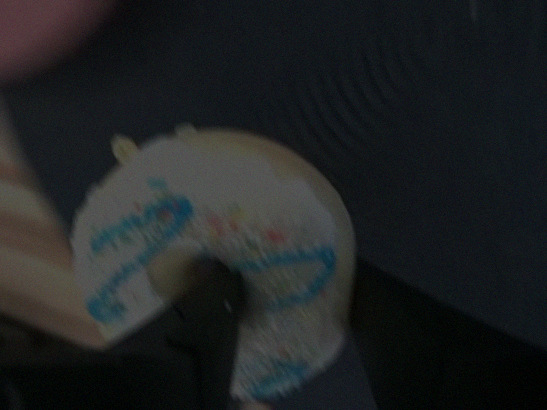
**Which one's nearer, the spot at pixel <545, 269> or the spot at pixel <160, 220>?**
the spot at pixel <160, 220>

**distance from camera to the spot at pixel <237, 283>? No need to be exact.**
91 mm

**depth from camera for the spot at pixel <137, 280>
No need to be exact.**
94 mm

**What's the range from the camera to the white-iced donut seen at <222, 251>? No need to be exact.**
89 mm

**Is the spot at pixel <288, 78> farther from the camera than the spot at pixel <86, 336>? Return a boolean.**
false

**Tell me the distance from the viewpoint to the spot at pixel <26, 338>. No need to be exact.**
219 mm

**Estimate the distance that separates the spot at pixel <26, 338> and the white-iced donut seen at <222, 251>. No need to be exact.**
204 mm

